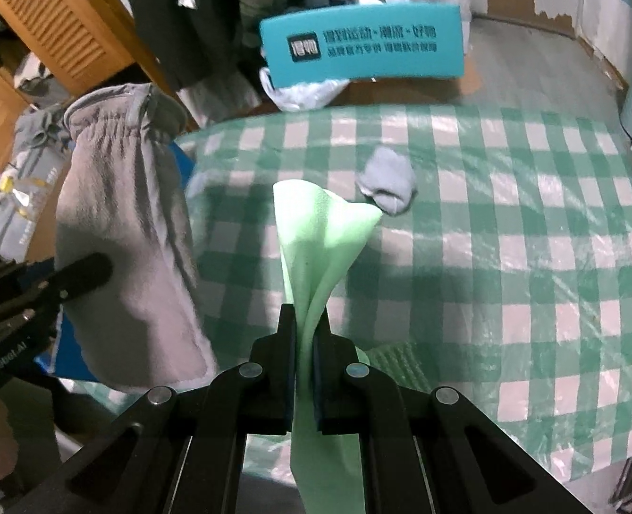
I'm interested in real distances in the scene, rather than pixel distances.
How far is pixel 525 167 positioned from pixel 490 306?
157mm

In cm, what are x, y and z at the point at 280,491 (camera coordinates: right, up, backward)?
(-2.5, -19.2, -18.0)

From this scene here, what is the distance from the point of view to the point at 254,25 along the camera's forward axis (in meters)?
0.37

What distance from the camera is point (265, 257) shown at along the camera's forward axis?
289 mm

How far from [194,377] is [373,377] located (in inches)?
5.51

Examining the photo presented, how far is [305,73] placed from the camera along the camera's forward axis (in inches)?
16.93

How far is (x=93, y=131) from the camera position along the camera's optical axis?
0.419ft

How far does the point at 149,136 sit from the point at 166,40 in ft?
1.68

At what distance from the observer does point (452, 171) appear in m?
0.27

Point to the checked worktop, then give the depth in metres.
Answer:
(501, 266), 0.231 metres

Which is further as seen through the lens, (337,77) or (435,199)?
(337,77)

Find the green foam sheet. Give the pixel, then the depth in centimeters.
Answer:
(322, 238), 11.9 centimeters

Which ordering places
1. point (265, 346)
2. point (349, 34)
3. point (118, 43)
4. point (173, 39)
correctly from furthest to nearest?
point (118, 43) → point (173, 39) → point (349, 34) → point (265, 346)

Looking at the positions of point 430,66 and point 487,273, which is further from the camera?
point 430,66

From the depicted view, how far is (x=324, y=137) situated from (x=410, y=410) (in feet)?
1.01

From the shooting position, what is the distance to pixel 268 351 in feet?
0.28

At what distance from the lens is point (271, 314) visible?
267 mm

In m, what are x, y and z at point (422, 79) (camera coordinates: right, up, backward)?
(0.194, 0.309, -0.422)

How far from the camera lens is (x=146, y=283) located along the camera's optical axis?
0.15m
